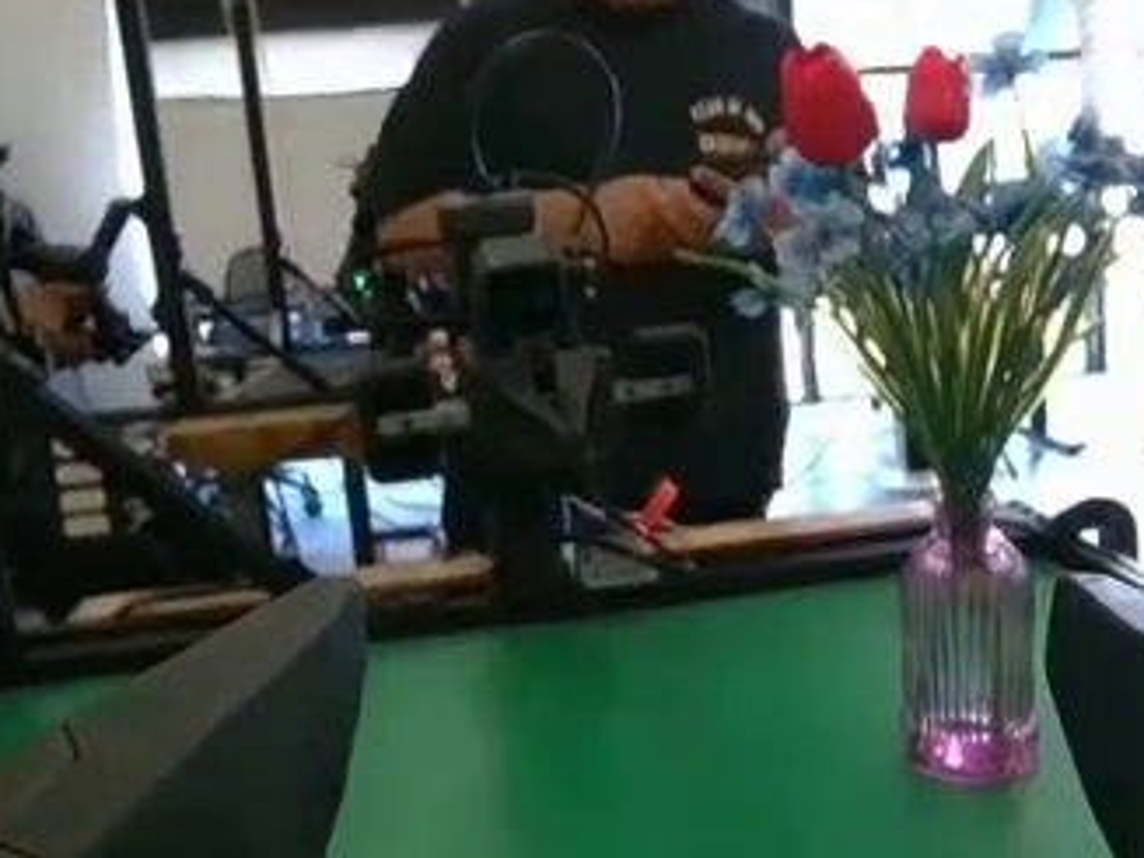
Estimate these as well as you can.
Is the red tulip at (830, 124) more than 1.8 centimeters wide?
Yes
For the red tulip at (830, 124) to reach the pink vase at (963, 586), which vertical direction in the image does it need to move?
down
Which way must the pink vase at (963, 586) move to be centred horizontally in the photo, right or left?
left
